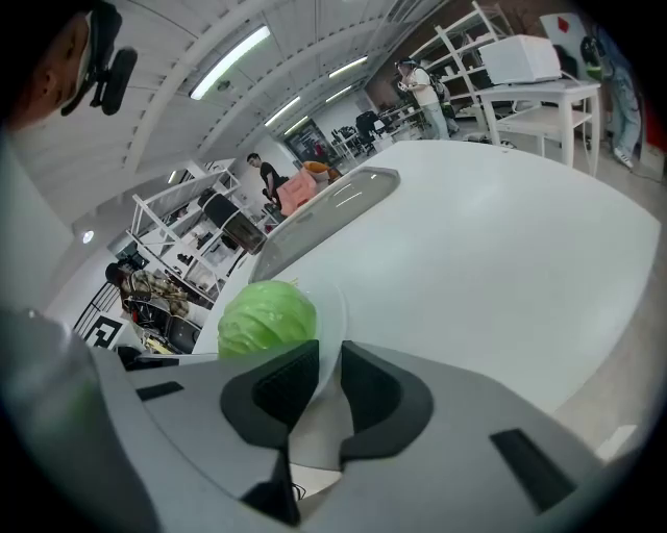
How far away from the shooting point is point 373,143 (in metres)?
2.901

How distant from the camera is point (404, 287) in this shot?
0.391 feet

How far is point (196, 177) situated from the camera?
2444 millimetres

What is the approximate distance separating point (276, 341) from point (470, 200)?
0.732 feet

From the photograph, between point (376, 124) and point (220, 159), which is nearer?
point (376, 124)

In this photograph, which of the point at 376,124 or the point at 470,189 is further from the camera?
the point at 376,124

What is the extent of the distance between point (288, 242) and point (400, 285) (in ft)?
0.950

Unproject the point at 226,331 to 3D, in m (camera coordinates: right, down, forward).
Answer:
(-0.085, 0.055, 0.106)

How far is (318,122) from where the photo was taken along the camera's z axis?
14.702 feet

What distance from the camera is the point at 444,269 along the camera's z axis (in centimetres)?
10.7

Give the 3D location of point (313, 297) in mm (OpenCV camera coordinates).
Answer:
(-22, 40, 177)

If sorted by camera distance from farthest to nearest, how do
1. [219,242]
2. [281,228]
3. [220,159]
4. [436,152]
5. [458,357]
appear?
[220,159] → [219,242] → [281,228] → [436,152] → [458,357]

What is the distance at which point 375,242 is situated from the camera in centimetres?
17.6

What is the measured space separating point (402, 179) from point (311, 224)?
0.675ft

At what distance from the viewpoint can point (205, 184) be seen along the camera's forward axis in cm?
214.8

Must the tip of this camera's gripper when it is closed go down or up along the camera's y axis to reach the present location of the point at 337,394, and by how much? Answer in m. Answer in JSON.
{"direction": "down", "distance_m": 0.040}

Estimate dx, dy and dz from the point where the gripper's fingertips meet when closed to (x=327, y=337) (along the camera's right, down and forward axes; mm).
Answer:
(3, 12, 22)

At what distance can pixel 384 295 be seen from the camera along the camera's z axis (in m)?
0.126

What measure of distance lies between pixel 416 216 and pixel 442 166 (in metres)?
0.128

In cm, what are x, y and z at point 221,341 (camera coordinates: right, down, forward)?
(-9.2, 6.6, 10.6)

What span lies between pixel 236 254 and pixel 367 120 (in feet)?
15.423

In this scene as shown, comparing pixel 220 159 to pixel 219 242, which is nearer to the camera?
pixel 219 242

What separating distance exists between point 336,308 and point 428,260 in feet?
0.307

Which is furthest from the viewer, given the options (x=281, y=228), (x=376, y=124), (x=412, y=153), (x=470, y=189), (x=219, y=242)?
(x=376, y=124)

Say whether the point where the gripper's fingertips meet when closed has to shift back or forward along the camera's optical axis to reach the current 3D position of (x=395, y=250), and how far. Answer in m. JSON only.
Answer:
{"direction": "forward", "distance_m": 0.044}

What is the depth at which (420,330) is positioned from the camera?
0.092 meters

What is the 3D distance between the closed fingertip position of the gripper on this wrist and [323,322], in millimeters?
38
